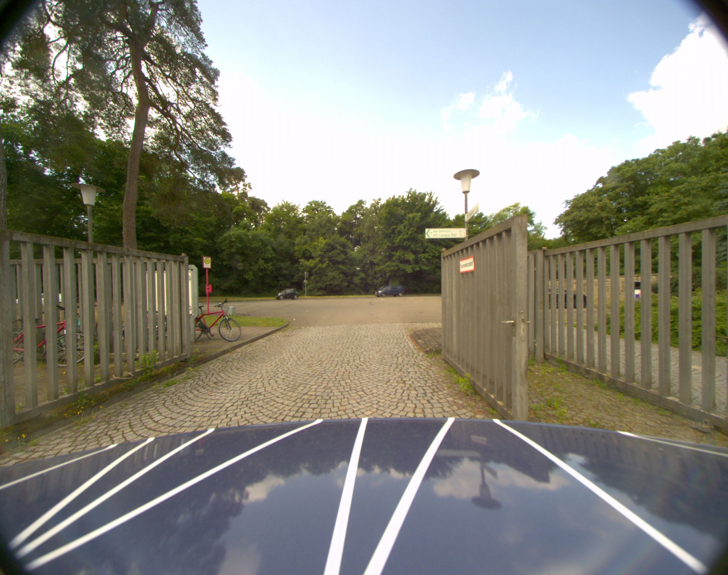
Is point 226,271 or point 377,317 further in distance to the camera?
point 226,271

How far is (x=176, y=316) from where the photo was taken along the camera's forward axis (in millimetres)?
5163

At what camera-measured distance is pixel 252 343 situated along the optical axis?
808 centimetres

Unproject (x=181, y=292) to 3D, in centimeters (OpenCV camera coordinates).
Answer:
(-376, 4, 522)

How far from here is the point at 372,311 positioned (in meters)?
17.5

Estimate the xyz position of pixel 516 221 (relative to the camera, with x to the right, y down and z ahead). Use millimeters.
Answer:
(36174, -16503, 61038)

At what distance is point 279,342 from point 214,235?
1507 inches

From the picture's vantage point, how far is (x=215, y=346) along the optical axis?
24.7 ft

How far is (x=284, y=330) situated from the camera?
10544 mm

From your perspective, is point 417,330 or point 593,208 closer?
point 417,330

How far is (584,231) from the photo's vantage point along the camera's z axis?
129ft

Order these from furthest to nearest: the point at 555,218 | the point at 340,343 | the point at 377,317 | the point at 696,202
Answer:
the point at 555,218
the point at 696,202
the point at 377,317
the point at 340,343

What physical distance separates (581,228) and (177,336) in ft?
170

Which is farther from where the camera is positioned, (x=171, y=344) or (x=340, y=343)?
(x=340, y=343)

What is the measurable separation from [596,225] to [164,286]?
49.0 metres

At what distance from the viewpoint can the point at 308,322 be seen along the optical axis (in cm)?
1333

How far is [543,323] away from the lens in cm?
489

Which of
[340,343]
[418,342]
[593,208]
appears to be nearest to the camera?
[418,342]

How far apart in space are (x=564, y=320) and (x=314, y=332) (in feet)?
26.5

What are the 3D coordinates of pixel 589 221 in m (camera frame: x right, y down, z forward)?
(34.80, -10.59, 39.65)

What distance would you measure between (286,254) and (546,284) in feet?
150

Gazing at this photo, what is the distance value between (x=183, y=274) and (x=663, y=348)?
7668mm

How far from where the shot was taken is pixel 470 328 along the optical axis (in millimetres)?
3599
